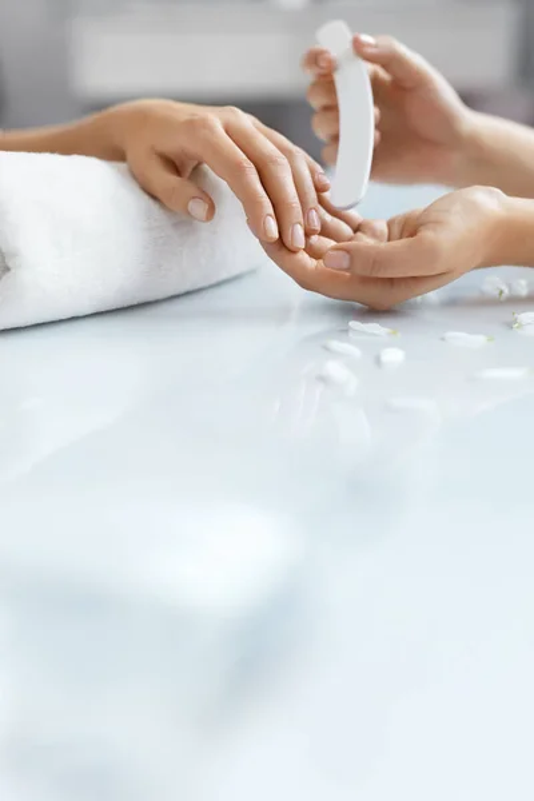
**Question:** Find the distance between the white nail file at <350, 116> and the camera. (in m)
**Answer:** 1.285m

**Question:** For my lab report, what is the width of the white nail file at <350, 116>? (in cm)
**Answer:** 2.8cm

